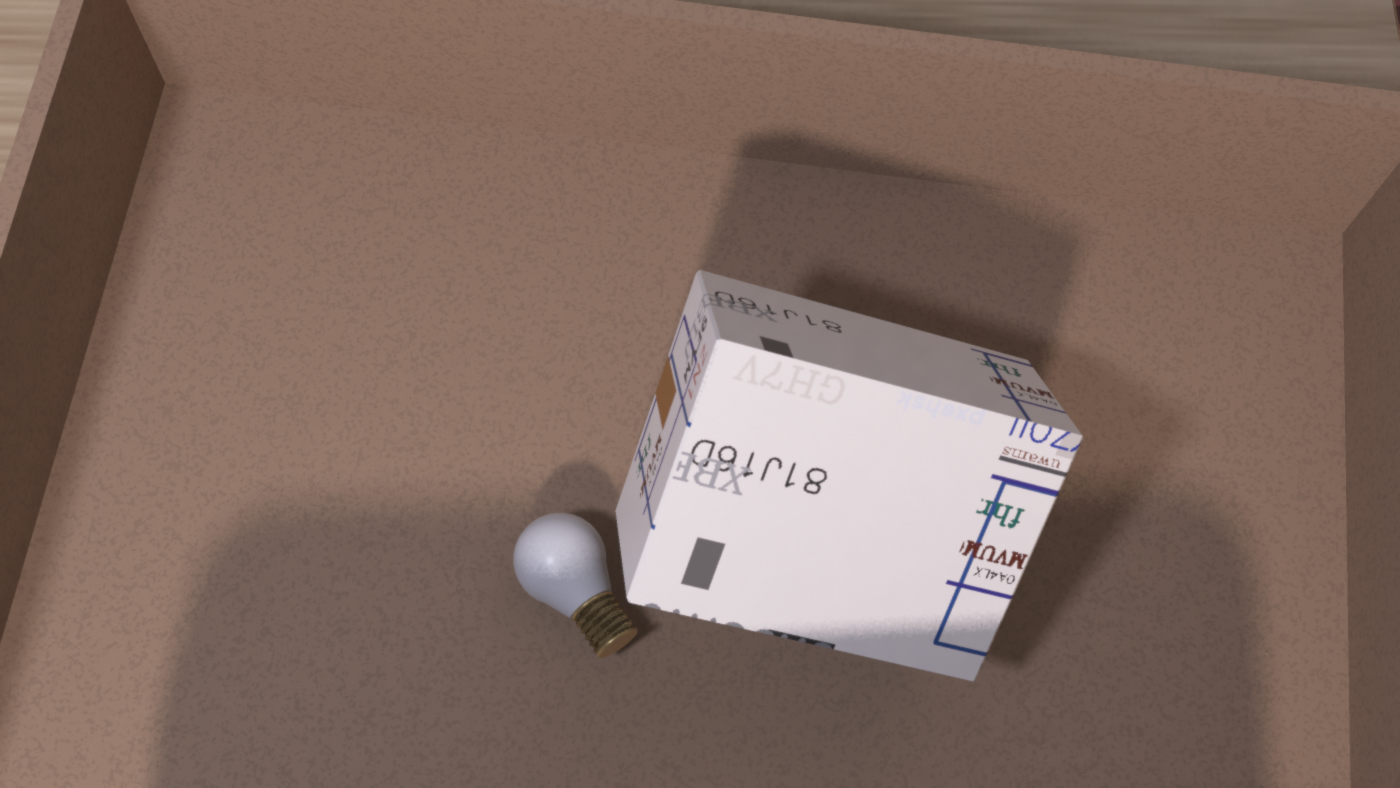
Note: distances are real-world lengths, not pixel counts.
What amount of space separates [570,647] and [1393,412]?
24.6 cm

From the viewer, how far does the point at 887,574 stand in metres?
0.45

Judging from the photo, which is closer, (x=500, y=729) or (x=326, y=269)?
(x=500, y=729)

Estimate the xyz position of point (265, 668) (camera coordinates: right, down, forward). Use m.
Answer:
(-0.124, 0.079, 0.492)

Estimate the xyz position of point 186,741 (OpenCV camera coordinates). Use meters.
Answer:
(-0.144, 0.098, 0.484)

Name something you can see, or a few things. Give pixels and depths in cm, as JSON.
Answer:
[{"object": "bulb", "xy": [572, 578], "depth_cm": 48.1}]

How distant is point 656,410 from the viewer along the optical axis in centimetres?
46.4

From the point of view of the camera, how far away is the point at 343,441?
0.52m

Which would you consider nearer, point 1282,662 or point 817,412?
point 817,412

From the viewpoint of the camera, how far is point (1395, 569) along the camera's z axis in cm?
47.6

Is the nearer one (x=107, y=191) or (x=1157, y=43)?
(x=107, y=191)

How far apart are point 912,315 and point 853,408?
0.402 feet

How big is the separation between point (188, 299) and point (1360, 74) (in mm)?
394

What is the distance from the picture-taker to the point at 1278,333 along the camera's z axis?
0.54m

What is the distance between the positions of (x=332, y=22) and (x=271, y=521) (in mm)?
151

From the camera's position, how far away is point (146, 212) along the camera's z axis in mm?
547

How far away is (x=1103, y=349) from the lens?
21.19 inches

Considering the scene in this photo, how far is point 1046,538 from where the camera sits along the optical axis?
514mm
